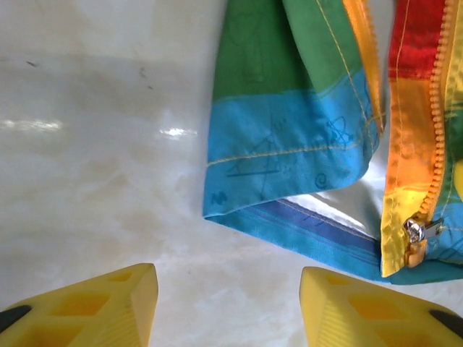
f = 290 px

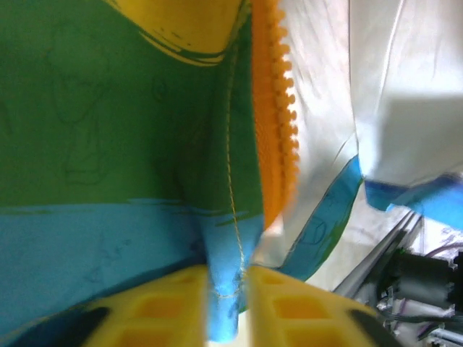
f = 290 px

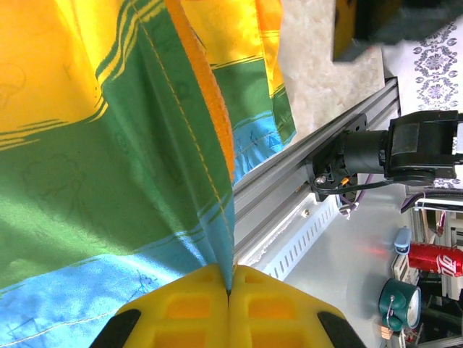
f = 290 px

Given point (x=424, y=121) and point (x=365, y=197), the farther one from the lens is point (x=365, y=197).
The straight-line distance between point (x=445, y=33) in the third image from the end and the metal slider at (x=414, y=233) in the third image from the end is 11 centimeters.
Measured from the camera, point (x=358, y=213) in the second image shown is 29 centimeters away.
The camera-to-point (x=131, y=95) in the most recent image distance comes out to 18 centimeters.
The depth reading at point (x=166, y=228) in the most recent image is 21 centimeters.
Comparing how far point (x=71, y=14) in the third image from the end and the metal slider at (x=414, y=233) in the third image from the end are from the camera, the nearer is point (x=71, y=14) in the third image from the end.
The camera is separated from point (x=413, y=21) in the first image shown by 14 centimeters.
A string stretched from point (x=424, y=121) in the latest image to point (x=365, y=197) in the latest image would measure 22 centimeters.
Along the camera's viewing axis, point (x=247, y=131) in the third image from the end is 12 centimeters out.
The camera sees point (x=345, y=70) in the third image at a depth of 45 centimeters.
